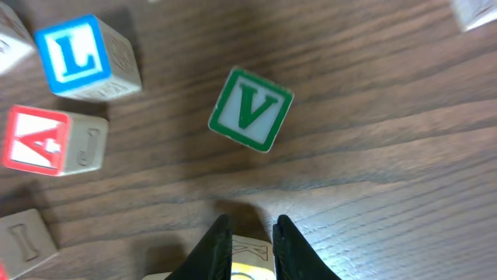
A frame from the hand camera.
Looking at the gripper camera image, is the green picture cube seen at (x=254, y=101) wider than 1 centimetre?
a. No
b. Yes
b
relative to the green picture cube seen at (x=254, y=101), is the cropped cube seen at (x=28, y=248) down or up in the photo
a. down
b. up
a
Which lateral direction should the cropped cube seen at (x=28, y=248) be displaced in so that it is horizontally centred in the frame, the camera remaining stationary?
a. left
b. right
b
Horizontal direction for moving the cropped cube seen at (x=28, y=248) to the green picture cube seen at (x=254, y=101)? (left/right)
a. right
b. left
a
